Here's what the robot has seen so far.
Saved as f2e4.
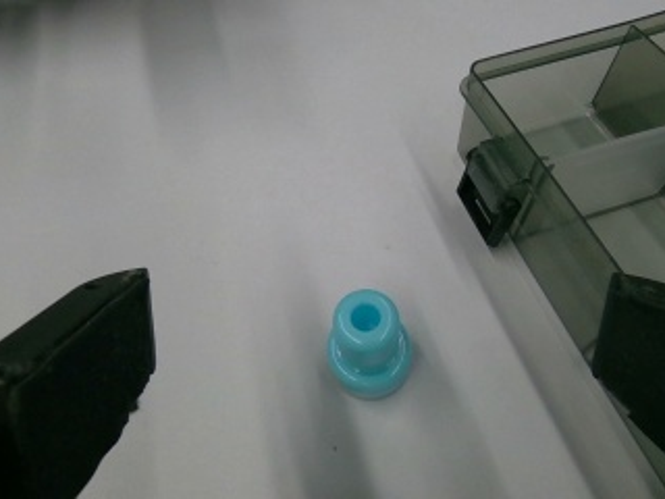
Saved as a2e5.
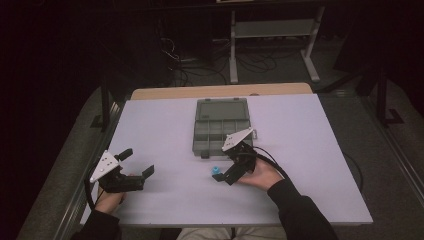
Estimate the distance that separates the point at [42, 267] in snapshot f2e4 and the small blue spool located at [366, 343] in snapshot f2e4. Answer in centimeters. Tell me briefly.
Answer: Close to 14.5 cm.
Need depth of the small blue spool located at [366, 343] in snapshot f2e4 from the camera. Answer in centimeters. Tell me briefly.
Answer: That's 11.6 cm.
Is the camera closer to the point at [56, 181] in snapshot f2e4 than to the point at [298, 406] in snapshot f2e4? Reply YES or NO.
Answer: NO
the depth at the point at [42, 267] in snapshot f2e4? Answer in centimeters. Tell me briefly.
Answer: About 18.3 cm from the camera.
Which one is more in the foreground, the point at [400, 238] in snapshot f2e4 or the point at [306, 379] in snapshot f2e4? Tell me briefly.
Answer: Pretty sure it's the point at [306, 379] in snapshot f2e4.
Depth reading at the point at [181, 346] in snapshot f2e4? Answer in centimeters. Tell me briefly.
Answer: The point at [181, 346] in snapshot f2e4 sits about 15.9 cm away.
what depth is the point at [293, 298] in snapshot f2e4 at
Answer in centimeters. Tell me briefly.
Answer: It's 16.5 cm away.
